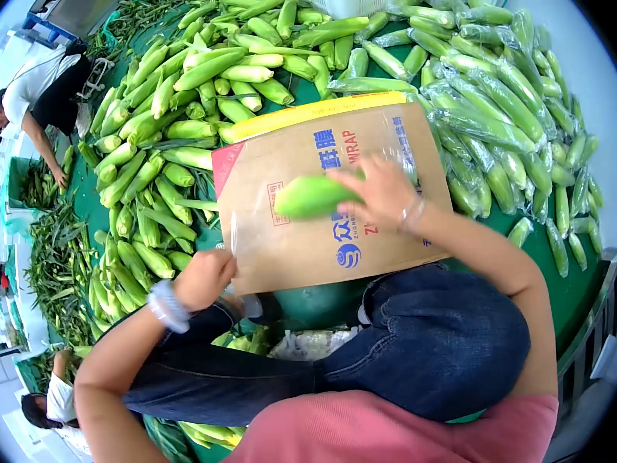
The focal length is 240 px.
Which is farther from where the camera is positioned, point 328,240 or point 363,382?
point 328,240

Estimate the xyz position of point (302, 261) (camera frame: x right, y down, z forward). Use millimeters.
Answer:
(-10, 51, 405)

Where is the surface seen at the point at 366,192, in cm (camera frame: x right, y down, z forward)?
(8.0, -5.4, 32.0)

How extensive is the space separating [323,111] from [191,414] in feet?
2.119

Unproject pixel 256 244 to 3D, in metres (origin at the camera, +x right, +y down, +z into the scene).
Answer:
(-0.090, 0.023, 0.408)

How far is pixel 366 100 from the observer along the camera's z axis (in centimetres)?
46.7

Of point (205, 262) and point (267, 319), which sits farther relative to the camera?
point (267, 319)

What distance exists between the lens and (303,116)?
47.3 cm

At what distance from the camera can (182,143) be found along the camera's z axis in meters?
0.620

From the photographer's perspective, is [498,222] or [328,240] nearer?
[328,240]

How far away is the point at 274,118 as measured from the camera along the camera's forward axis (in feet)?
1.587

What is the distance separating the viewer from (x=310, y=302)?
0.610 m

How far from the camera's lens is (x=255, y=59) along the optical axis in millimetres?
539

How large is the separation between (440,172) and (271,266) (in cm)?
34.6

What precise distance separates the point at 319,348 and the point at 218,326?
242 mm

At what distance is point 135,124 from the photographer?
1.603ft

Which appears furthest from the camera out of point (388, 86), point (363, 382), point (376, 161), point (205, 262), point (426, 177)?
point (388, 86)

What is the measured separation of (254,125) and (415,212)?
1.299 feet

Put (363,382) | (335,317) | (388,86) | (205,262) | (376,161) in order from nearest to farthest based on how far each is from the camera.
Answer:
(363,382), (205,262), (376,161), (388,86), (335,317)

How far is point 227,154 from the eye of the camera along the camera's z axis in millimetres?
428

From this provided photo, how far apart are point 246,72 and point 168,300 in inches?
24.15

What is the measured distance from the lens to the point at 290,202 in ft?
1.194

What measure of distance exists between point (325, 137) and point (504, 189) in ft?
1.532
